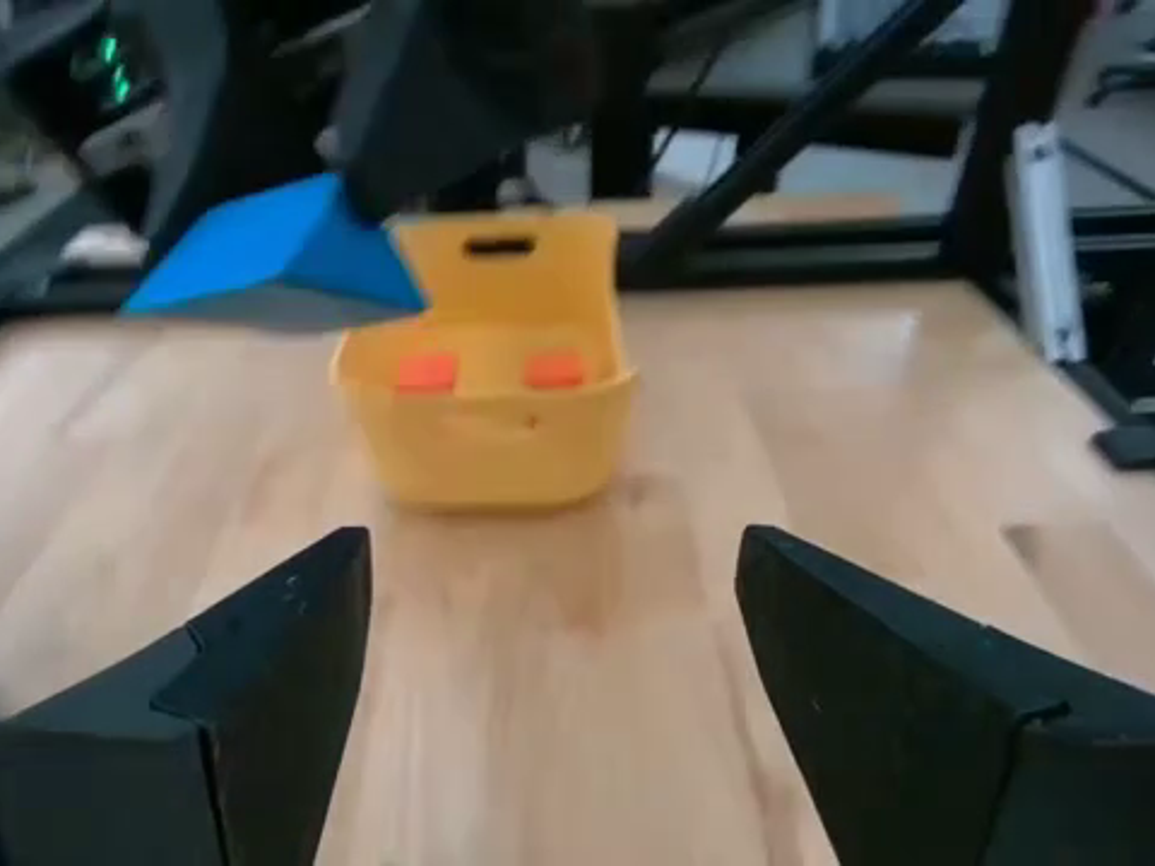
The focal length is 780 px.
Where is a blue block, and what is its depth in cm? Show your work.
Pixel: (275, 265)
Endpoints: (141, 286), (394, 240)
Size in the image = √((394 − 141)² + (286 − 240)²) = 257 px
True size ≈ 3.8 cm
Depth = focal length × true size / size in the image = 780 × 3.8 / 257 = 11.5 cm
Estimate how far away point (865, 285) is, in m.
0.545
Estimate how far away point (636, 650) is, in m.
0.317
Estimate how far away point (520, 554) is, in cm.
36.4
